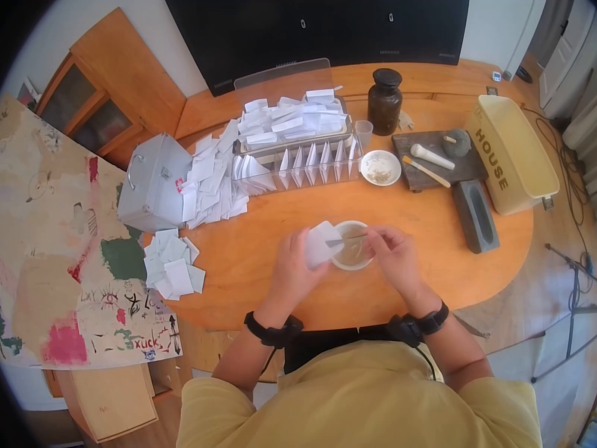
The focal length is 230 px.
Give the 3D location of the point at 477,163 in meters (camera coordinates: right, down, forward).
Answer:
(0.439, -0.155, 0.428)

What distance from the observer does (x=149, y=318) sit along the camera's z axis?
0.985 meters

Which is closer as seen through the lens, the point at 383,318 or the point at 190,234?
the point at 383,318

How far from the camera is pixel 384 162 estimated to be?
50.9 cm

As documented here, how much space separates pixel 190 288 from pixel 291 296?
1.044 ft

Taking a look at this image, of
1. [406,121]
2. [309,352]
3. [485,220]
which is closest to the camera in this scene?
[485,220]

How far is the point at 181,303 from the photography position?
0.520 m

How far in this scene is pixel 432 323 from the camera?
285 millimetres

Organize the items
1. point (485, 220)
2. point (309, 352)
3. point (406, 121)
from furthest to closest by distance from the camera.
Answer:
point (309, 352) → point (406, 121) → point (485, 220)

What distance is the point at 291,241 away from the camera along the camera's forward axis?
15.12 inches

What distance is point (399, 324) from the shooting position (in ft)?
1.056

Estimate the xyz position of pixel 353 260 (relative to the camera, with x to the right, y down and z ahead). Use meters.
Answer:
(0.110, 0.073, 0.448)

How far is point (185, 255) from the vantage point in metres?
0.537

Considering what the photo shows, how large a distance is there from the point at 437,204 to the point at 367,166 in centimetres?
18.9

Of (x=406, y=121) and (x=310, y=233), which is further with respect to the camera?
(x=406, y=121)

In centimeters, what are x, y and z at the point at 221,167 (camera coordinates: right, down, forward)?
(-19.1, -13.8, 53.3)

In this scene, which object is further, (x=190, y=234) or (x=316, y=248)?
(x=190, y=234)

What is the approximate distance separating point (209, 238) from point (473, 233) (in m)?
0.619

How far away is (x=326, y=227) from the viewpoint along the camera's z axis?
39.7 cm

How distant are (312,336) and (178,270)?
1.305ft

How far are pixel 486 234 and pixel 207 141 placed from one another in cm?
79.0

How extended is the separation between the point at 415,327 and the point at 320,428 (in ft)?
0.734

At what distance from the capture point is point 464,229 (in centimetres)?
42.1
